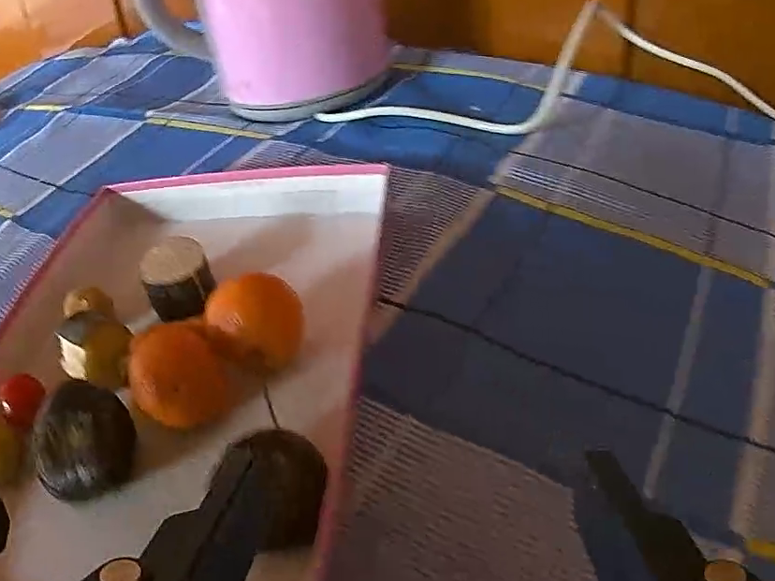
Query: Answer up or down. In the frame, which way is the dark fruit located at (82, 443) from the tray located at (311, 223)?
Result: down
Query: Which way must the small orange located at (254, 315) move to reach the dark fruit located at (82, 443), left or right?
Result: left
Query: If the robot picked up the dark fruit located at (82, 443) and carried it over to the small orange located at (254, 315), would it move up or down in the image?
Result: up
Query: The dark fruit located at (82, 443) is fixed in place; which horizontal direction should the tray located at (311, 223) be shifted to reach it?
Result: left
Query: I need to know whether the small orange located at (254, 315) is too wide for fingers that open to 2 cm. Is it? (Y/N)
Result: Y
